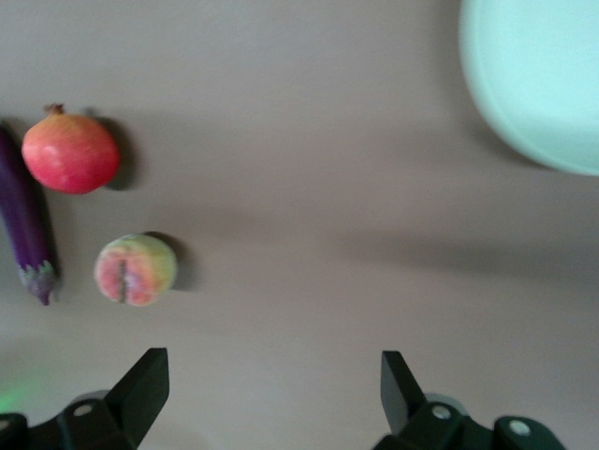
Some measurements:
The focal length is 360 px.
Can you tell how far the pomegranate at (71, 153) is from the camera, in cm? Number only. 33.1
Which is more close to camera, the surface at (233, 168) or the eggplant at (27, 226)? surface at (233, 168)
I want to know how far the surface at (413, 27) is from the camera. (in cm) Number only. 27.8
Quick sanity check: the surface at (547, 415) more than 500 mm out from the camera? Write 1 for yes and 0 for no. 0
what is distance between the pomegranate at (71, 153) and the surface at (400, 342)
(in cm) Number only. 37.6
